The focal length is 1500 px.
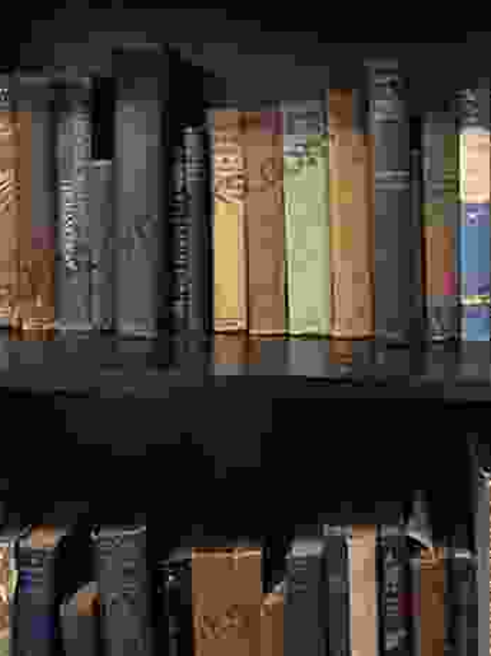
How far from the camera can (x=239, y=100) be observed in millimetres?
1578

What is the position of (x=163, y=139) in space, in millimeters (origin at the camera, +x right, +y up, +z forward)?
(-76, 176, 1396)

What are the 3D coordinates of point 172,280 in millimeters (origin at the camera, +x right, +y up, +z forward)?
(-70, 46, 1438)

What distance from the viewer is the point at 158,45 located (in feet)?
4.78

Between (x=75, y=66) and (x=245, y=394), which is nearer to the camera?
(x=245, y=394)

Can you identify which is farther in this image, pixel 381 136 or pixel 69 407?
pixel 69 407

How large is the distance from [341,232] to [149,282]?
19cm

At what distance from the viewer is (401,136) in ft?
4.48

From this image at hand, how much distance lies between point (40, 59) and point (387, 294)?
0.48 meters

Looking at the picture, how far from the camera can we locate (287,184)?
1408 mm

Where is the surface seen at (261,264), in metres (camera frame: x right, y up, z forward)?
(0.01, 0.06, 1.43)

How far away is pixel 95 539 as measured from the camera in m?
1.45

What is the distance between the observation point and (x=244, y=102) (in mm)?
1577

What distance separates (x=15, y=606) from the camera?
147 cm

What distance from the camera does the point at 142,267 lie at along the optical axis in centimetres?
141

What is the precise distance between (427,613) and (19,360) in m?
0.45

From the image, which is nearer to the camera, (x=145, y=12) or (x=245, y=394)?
(x=245, y=394)

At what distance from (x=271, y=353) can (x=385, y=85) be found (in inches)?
10.5

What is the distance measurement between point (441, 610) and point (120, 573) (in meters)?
0.31

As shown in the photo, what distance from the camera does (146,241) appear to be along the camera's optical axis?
4.60 feet

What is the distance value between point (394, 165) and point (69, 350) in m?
0.34
